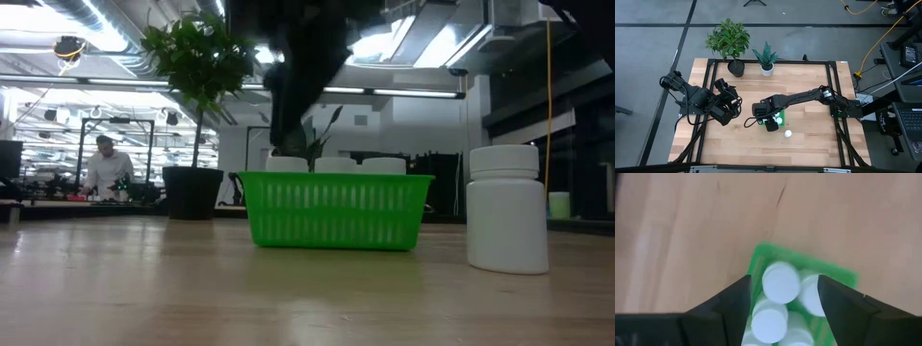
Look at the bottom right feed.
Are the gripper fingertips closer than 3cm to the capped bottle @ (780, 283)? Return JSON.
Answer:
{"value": false}
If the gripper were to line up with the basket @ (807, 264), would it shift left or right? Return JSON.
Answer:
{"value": "right"}
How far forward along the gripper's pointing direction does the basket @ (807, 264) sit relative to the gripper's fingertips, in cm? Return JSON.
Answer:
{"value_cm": 10.9}
